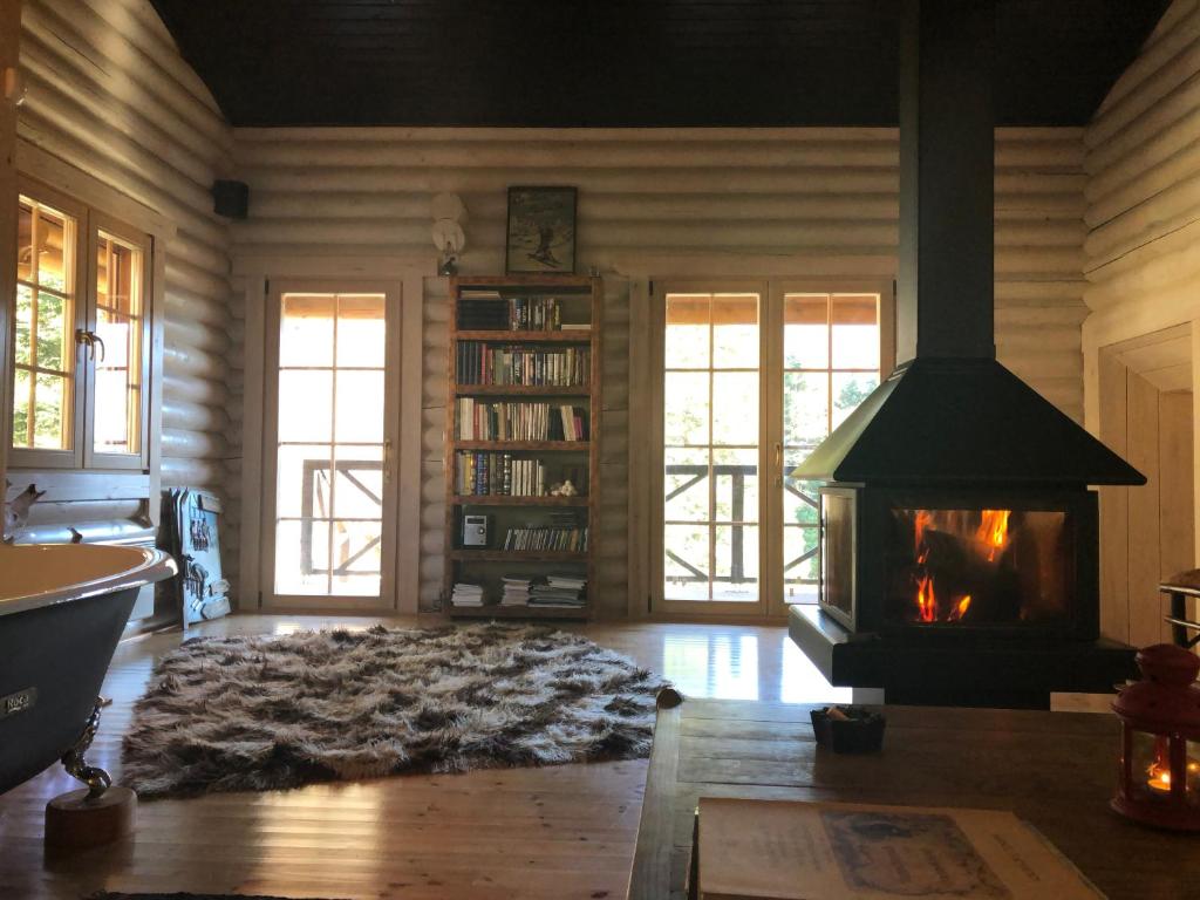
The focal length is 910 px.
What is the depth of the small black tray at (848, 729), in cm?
170.9
